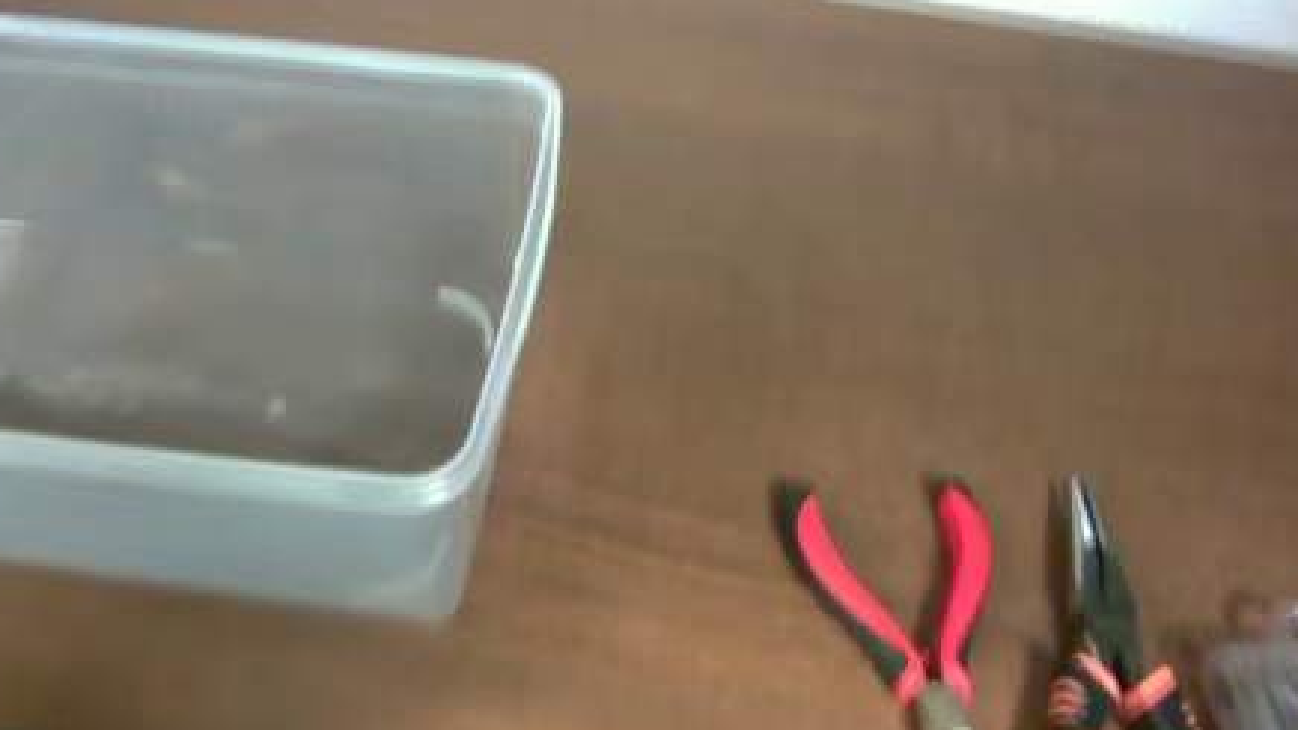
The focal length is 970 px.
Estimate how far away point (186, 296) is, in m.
0.419
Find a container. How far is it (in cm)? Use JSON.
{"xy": [84, 317], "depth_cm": 41.1}
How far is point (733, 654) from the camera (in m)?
0.323
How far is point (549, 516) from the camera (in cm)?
35.4
